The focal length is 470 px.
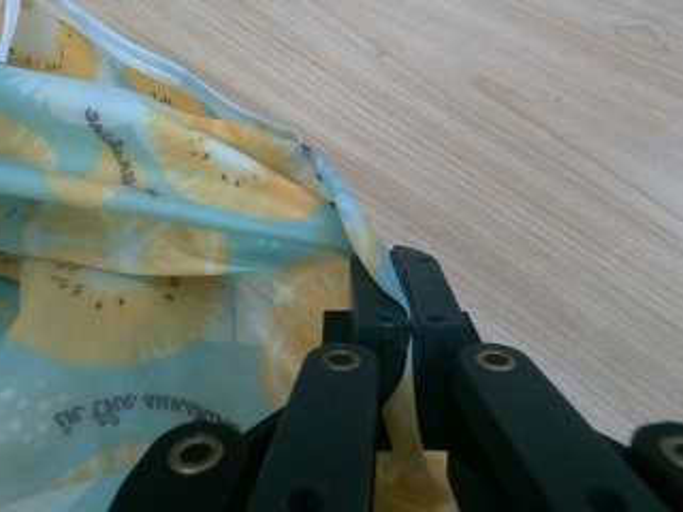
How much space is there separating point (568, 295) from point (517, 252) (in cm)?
1.9

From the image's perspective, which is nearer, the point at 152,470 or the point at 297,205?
the point at 152,470

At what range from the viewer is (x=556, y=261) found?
5.36 inches

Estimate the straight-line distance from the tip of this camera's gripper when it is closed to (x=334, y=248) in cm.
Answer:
1.6

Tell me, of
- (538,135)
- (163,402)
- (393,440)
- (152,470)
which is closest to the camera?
(152,470)

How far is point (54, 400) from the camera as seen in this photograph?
0.319 feet

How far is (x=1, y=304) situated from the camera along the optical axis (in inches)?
4.73

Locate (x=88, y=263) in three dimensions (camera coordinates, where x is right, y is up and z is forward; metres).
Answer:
(-0.064, -0.002, 0.119)

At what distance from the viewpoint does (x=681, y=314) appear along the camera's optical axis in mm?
129

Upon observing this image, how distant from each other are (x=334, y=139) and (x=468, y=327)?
0.307ft

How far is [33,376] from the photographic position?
99 millimetres

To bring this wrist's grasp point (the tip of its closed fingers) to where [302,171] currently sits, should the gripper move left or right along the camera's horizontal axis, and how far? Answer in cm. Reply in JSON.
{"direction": "left", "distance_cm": 2.2}

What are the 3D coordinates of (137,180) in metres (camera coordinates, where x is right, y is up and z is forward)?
(-0.052, 0.019, 0.120)

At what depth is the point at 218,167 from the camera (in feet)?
0.392

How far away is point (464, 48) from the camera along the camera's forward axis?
170 millimetres

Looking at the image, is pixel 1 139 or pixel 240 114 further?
pixel 240 114

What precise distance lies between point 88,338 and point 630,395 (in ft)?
0.447

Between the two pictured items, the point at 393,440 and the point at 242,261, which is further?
the point at 242,261

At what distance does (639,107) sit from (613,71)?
0.018 metres

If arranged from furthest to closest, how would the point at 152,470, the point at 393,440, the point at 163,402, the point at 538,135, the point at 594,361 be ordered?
the point at 538,135 > the point at 594,361 > the point at 163,402 > the point at 393,440 > the point at 152,470

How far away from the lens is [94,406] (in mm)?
99

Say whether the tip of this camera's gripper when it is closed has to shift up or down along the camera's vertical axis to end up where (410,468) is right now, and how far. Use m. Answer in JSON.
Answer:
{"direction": "down", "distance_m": 0.032}

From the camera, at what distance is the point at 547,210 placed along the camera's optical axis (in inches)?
5.63

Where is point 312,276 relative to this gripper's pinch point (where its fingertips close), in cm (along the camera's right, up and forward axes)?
(-1.8, 0.1, 0.6)

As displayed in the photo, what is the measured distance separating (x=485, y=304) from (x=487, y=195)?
0.036 meters

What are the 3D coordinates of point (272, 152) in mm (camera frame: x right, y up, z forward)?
(-20, 30, 133)

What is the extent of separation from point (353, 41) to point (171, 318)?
0.121m
